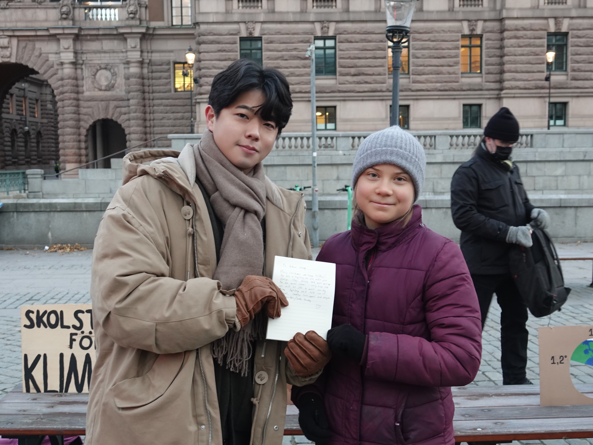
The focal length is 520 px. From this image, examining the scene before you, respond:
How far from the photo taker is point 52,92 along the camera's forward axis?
178 feet

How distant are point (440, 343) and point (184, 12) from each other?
32.8m

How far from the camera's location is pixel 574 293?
8383mm

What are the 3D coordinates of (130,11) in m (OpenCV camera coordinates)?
(-9.53, -12.07, 29.59)

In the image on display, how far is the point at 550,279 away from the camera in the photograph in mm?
4188

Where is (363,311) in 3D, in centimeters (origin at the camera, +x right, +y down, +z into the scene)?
(27, 36, 207)

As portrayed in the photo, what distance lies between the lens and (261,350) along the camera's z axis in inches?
82.7

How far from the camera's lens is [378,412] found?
200 centimetres

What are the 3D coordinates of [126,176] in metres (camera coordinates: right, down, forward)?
(-0.68, -0.19, 2.06)

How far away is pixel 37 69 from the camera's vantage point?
2988 cm

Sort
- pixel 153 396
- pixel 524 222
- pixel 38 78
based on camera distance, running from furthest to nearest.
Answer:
pixel 38 78 > pixel 524 222 > pixel 153 396

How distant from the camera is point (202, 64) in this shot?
90.7 feet

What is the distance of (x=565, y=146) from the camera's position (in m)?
19.5

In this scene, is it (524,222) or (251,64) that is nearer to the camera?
(251,64)

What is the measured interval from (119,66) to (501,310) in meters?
28.8

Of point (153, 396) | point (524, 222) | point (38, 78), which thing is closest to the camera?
point (153, 396)

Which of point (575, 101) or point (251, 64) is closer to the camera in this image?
point (251, 64)

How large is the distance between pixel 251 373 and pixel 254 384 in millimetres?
51

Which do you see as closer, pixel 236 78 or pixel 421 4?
pixel 236 78

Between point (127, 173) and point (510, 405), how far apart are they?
267cm

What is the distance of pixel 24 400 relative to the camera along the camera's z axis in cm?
327

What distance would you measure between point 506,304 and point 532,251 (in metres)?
0.59

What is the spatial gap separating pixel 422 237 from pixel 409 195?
7.1 inches
